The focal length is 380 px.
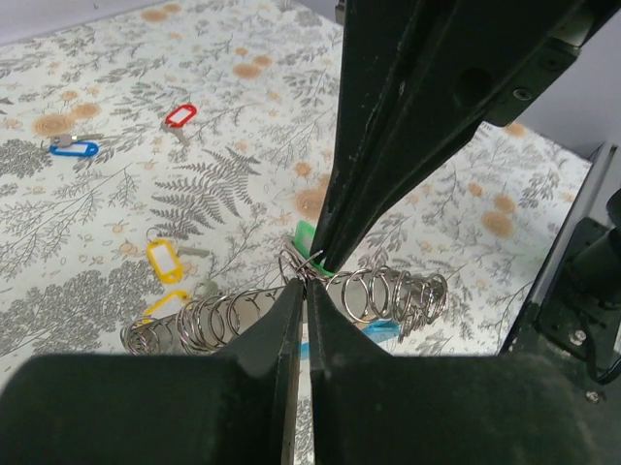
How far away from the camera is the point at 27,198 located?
0.367 m

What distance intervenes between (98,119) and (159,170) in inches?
4.46

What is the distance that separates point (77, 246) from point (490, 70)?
370 millimetres

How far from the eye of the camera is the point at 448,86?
86 millimetres

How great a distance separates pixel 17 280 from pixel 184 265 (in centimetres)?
13.6

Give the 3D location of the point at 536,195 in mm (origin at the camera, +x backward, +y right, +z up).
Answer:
(-492, 294, 56)

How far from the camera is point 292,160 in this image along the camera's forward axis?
45.7 cm

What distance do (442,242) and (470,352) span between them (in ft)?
0.405

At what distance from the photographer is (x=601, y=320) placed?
373mm

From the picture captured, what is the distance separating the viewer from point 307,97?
0.538m

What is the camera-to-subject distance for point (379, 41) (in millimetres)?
88

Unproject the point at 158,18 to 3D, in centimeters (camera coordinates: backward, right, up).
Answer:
(-60.1, -24.8, 35.3)

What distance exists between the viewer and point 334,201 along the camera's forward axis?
120 millimetres

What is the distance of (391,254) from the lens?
398 mm

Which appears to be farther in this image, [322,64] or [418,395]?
[322,64]

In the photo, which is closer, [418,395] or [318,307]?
[418,395]

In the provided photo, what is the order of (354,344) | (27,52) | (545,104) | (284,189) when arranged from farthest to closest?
(545,104) → (27,52) → (284,189) → (354,344)
